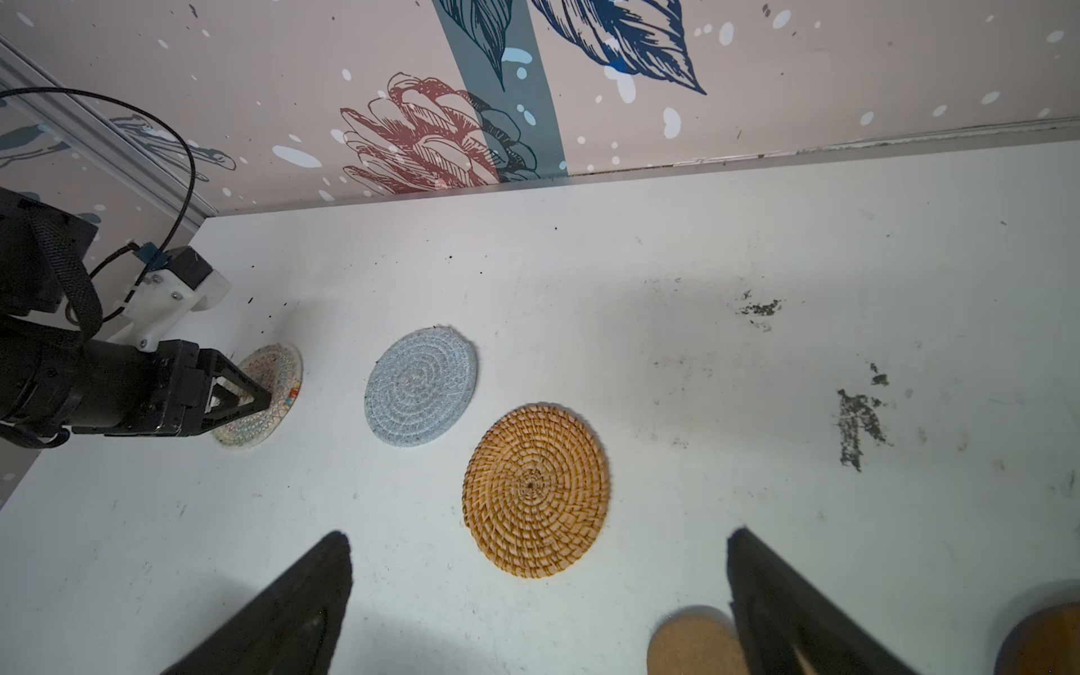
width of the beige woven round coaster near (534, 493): 4 inches
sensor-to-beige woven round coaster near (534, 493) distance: 11 inches
